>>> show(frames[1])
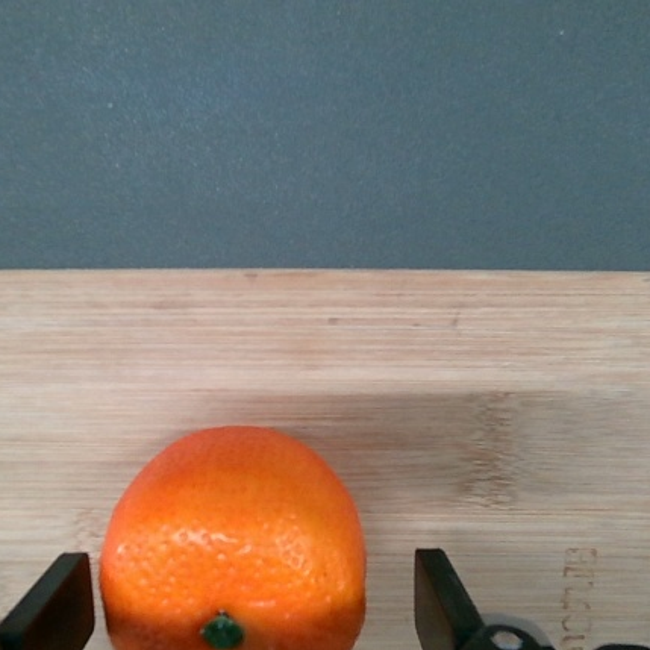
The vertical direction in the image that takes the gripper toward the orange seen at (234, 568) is up.
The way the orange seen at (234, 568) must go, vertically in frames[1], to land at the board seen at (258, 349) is up.
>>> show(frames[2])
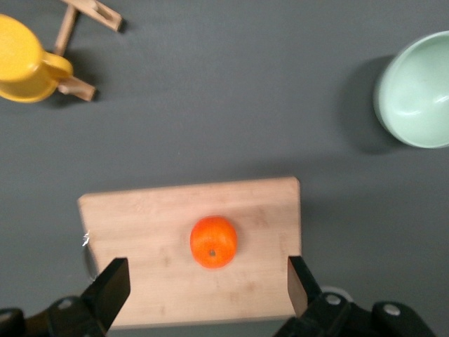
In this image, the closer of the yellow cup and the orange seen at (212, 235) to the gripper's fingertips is the orange.
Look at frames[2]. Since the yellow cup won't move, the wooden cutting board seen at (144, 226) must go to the left in the image to meet it.
